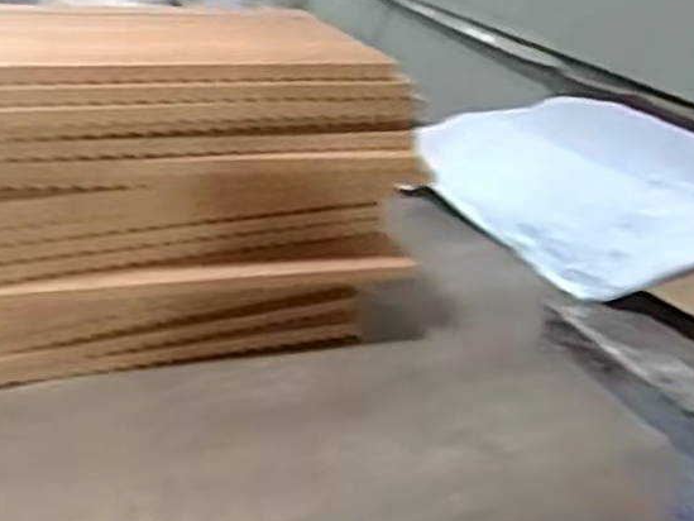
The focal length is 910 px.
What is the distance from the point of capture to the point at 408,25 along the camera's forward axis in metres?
1.585

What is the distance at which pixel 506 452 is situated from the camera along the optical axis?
73.1cm

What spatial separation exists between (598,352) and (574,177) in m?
0.267

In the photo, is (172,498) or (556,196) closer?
(172,498)

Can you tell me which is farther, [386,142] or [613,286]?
[613,286]

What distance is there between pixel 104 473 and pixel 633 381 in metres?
0.442

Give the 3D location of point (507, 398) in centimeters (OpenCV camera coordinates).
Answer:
(13.6, 11.7, 80.6)

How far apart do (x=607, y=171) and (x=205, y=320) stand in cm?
47.7

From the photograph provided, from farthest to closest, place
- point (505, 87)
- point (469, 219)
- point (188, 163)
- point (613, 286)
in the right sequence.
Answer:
point (505, 87), point (469, 219), point (613, 286), point (188, 163)

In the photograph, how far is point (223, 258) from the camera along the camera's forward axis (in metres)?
0.778

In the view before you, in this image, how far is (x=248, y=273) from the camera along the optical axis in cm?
79.2

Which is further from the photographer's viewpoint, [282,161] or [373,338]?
[373,338]

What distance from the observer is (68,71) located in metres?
0.600

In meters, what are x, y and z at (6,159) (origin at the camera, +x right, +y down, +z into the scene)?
(-0.243, -0.072, 0.625)

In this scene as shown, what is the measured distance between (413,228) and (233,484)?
536mm

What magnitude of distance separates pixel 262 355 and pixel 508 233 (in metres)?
0.376

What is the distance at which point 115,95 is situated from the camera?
24.60 inches

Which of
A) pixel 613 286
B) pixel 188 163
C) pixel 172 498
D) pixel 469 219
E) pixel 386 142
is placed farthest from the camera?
pixel 469 219

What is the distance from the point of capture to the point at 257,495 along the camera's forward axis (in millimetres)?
635

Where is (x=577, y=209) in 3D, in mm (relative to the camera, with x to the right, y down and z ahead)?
(245, -57, 1002)

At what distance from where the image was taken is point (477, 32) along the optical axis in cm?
158.6

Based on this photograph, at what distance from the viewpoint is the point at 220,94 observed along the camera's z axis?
66.4cm

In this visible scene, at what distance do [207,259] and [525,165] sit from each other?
45.9 cm
